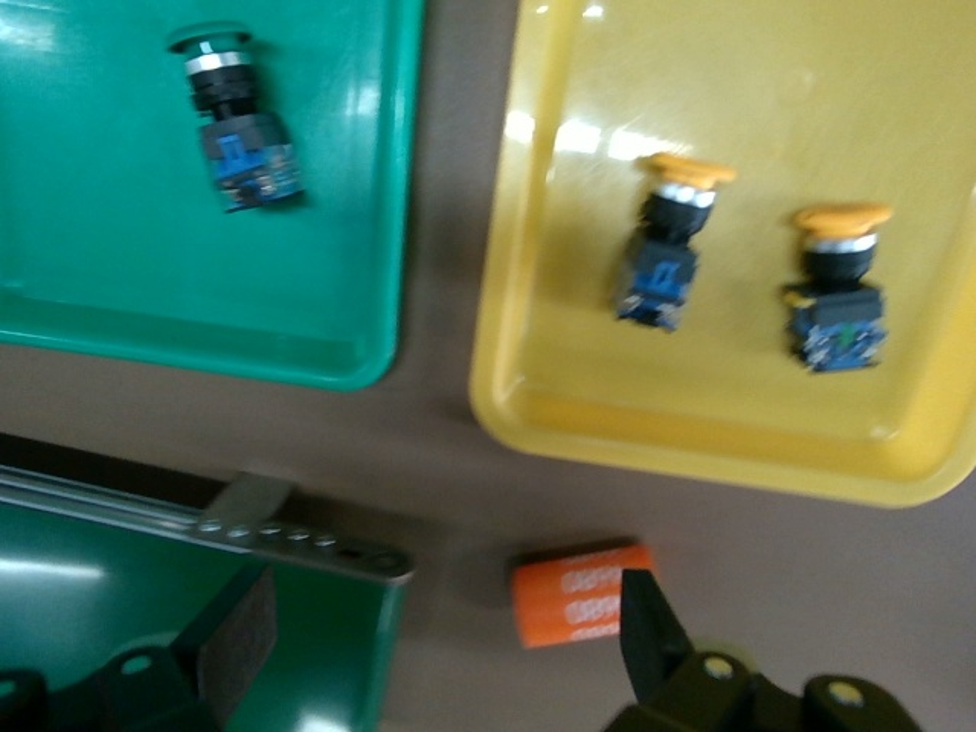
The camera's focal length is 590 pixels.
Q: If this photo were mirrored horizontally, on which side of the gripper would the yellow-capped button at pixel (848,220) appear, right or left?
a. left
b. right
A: a
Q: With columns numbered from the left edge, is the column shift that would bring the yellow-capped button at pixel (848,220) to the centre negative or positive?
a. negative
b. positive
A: a
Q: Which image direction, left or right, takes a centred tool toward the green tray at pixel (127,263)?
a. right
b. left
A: b
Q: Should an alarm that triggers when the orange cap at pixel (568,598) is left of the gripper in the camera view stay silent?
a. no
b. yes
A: b
